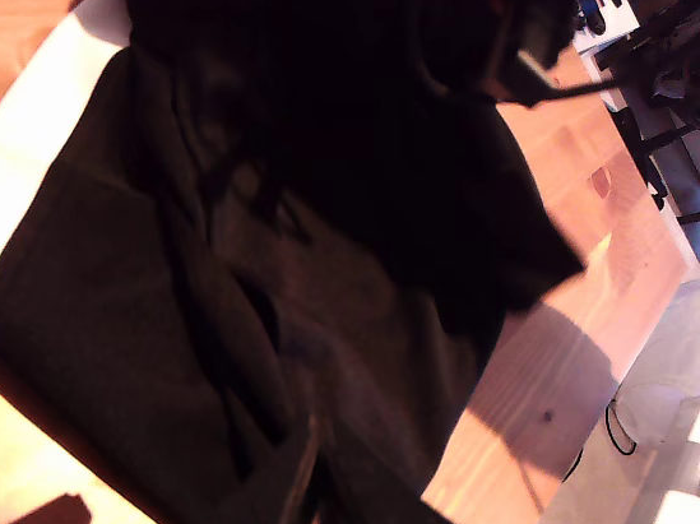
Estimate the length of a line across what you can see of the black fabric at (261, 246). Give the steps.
Actual size ≈ 21.8 cm
Endpoints: (80, 118), (468, 393)
Size in the image = √((468 − 80)² + (393 − 118)²) = 476 px
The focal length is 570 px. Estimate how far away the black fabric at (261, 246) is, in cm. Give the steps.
Distance from the camera = focal length × actual size ÷ size in the image = 570 × 21.8 ÷ 476 = 26.1 cm
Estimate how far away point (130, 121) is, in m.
0.233
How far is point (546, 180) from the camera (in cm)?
43.1
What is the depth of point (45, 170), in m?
0.207
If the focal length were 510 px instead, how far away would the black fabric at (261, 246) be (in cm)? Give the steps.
Distance from the camera = focal length × actual size ÷ size in the image = 510 × 21.8 ÷ 476 = 23.4 cm
